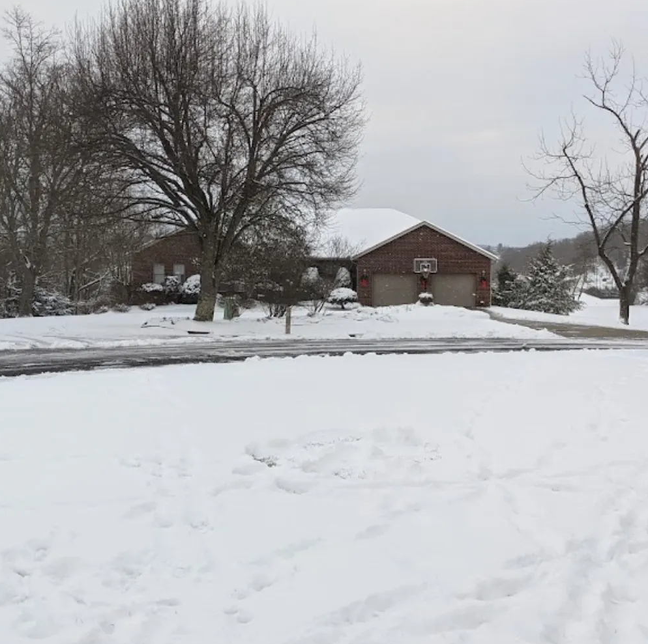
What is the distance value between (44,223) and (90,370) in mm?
19500

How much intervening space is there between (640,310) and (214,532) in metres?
47.9

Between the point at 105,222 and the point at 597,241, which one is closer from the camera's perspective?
the point at 105,222

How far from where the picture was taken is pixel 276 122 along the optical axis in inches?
805

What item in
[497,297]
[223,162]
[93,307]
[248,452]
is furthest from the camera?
[497,297]

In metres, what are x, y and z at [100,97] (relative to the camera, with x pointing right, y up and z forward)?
(-6.68, 6.71, 18.64)

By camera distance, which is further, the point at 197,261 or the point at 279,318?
the point at 197,261

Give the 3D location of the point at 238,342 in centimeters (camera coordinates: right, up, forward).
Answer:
(-230, -55, 1687)

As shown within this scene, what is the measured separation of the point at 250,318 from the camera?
23912 mm

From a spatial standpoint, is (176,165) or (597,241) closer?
(176,165)

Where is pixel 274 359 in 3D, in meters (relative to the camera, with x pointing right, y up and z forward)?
(-0.95, -0.73, 12.04)

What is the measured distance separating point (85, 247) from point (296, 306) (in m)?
11.0

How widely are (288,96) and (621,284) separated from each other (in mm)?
16737

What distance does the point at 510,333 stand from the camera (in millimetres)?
19896

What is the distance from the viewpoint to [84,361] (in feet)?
40.7

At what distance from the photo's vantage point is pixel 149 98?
62.7ft

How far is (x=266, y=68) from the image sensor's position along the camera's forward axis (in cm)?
2045

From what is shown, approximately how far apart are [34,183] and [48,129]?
5.54 meters

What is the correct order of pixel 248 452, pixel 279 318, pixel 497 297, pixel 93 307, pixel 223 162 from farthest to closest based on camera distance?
pixel 497 297
pixel 93 307
pixel 279 318
pixel 223 162
pixel 248 452

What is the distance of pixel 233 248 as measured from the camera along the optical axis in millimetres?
23447

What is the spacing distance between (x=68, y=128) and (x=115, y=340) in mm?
7409

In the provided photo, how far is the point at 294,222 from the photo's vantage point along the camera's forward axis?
2160 cm

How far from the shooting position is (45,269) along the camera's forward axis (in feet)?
109
